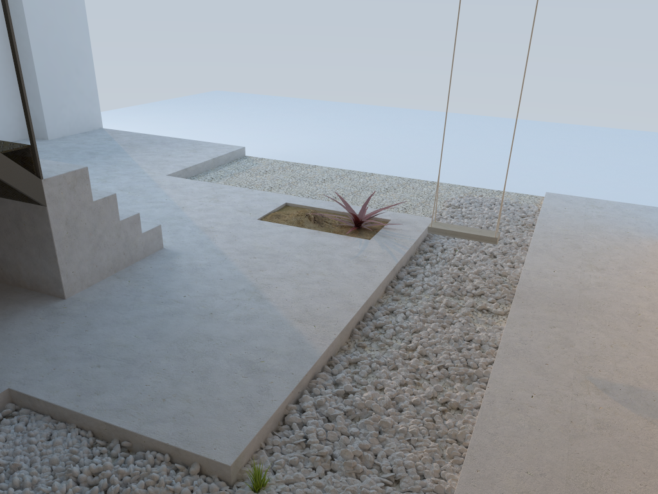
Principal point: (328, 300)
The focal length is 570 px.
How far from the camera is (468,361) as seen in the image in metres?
3.12

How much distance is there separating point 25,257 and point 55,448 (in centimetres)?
151

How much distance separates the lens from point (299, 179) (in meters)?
6.40

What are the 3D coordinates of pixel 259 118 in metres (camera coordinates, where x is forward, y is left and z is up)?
(13.49, 1.64, 4.33)

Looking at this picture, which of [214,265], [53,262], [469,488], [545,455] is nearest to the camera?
[469,488]

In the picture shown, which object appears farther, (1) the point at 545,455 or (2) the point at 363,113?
(2) the point at 363,113

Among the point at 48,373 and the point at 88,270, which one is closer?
the point at 48,373

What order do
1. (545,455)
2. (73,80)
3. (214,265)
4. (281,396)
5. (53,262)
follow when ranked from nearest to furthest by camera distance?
(545,455), (281,396), (53,262), (214,265), (73,80)

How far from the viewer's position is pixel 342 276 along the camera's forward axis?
384 cm

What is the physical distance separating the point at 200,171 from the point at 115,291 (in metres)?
3.32

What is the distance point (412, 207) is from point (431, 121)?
919 centimetres

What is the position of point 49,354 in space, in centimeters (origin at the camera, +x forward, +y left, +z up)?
(289, 142, -27)

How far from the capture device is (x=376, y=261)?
410 cm

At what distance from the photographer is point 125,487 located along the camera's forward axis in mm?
2245

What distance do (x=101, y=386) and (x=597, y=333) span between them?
9.10 feet

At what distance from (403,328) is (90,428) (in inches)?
71.3

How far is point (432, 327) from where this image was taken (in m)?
3.38

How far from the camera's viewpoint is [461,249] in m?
4.56

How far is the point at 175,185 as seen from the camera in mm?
5644

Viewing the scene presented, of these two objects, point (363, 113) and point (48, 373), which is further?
point (363, 113)

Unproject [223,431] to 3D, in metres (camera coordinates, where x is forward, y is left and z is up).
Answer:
(2.40, 0.45, -0.56)

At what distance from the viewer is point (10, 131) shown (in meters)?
7.09

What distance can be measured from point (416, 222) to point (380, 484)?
3.02m
